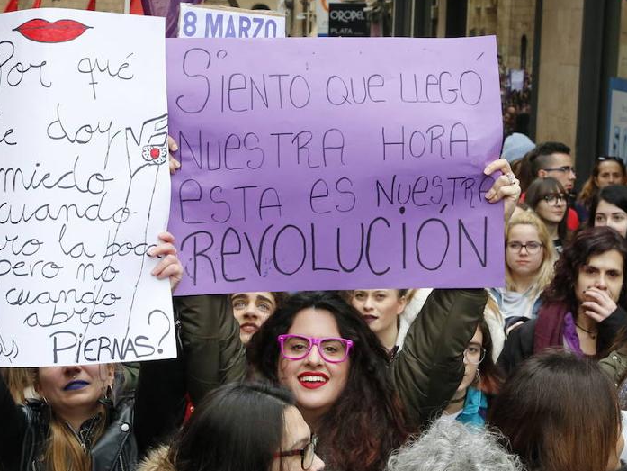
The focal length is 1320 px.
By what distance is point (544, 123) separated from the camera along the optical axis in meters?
14.7

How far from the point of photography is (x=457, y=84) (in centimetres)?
385

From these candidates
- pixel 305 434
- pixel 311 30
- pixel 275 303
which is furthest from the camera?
pixel 311 30

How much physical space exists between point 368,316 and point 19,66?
1929 mm

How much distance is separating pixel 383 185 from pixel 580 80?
31.2 feet

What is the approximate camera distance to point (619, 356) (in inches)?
192

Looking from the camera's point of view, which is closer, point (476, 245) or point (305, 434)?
point (305, 434)

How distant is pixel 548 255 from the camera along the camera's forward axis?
6.52m

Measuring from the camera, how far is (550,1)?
14.5 metres

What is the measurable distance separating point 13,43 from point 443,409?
170 centimetres

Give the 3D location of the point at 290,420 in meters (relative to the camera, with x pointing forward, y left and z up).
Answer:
(3.08, 0.05, -0.43)

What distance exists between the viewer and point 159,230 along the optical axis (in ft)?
11.5

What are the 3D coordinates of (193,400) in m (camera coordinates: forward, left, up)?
(3.68, 0.33, -0.46)

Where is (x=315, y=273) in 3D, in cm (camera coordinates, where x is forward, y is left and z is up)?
(375, 0, -11)

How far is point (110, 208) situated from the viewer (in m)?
3.43

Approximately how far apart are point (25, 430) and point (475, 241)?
1364mm

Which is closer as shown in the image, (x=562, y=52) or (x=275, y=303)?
(x=275, y=303)

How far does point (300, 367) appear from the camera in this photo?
3.83 metres

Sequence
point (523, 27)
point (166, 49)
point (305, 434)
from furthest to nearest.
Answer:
point (523, 27) → point (166, 49) → point (305, 434)

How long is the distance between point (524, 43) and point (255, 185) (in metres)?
13.2

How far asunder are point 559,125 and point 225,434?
1125 centimetres

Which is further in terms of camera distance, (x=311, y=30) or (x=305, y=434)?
(x=311, y=30)

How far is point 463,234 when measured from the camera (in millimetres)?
3808
